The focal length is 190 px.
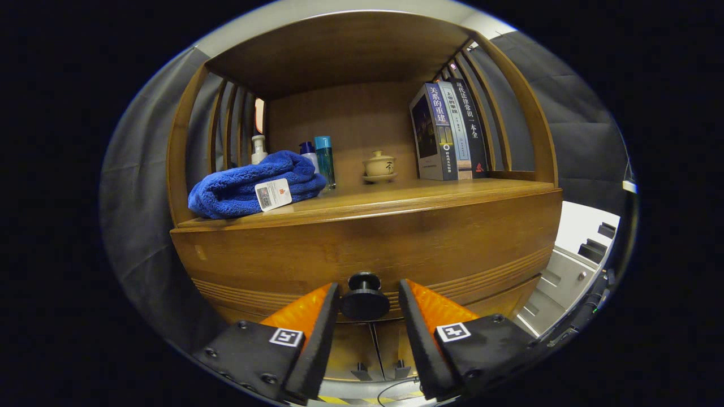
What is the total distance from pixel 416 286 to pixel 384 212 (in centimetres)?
7.8

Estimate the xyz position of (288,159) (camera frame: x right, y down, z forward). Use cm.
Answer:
(-11.1, -8.4, 23.8)

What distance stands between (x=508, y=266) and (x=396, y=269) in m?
0.15

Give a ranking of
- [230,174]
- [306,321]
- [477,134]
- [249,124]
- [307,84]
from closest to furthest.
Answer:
[306,321] → [230,174] → [477,134] → [249,124] → [307,84]

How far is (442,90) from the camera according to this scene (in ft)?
0.95

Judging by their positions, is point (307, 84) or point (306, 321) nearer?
point (306, 321)

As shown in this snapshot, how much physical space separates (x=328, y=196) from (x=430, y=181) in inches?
8.15

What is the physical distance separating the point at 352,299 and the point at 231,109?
0.49m

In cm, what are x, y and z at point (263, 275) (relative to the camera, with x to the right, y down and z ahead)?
(-11.4, 8.2, 17.0)

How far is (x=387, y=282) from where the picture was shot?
17.0 centimetres

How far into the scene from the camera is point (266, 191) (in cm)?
19.7

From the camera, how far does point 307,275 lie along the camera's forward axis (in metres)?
0.17

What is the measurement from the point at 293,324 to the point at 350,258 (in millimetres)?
93

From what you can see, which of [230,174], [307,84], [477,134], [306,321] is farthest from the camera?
[307,84]

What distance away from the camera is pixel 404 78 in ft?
1.44

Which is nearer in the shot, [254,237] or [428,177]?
[254,237]

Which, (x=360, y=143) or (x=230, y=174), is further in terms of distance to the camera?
(x=360, y=143)

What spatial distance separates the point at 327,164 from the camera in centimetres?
42.9

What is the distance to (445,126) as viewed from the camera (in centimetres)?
31.1

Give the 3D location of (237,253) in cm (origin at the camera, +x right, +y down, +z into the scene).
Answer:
(-14.4, 5.5, 16.6)

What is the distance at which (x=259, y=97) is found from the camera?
16.08 inches

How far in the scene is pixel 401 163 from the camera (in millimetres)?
524

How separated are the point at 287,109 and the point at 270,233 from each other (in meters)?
0.54
